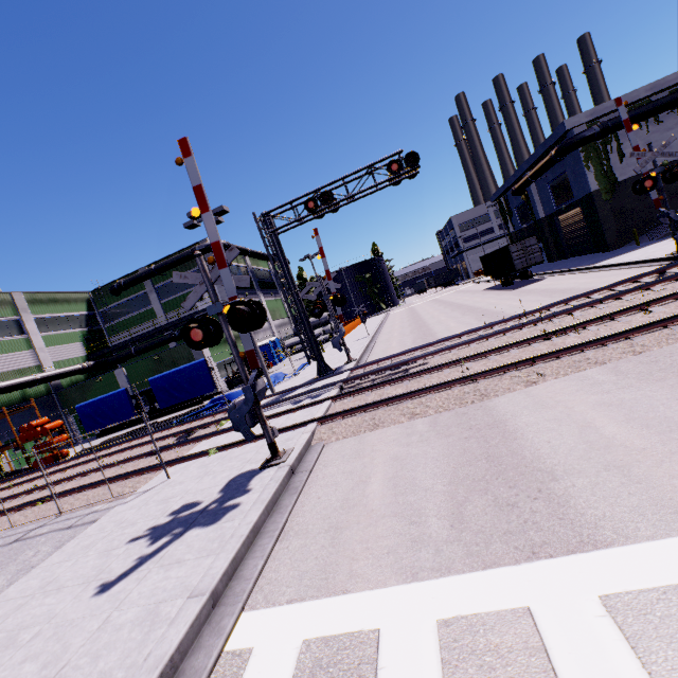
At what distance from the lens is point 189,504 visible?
7344mm

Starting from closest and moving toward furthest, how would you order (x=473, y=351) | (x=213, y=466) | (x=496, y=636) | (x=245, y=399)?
1. (x=496, y=636)
2. (x=245, y=399)
3. (x=213, y=466)
4. (x=473, y=351)

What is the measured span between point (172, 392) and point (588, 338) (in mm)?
20034

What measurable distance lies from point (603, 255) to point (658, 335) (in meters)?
22.9

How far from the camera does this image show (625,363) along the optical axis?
705 centimetres

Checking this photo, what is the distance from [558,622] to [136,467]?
45.3 feet

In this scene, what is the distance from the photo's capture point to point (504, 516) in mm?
4152

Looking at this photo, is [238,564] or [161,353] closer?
[238,564]

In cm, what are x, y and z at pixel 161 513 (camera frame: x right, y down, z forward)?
(-389, 382, 743)

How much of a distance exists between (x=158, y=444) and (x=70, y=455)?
15.0 m

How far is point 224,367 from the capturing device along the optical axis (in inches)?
1229

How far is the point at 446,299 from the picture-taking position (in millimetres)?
44188

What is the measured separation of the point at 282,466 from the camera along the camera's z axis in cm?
750

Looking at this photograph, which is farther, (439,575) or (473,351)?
(473,351)

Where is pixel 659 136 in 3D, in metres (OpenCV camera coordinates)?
(24.27, -15.36, 25.67)

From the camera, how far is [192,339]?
25.5 ft

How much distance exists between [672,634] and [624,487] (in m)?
1.75

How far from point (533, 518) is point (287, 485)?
459 cm

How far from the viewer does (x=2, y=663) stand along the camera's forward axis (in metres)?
4.41

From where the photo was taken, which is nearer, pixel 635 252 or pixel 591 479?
pixel 591 479

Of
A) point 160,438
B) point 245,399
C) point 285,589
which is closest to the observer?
point 285,589

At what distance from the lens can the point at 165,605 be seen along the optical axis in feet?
14.4

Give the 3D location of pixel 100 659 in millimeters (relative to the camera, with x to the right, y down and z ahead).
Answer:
(-2727, 3658, 3869)
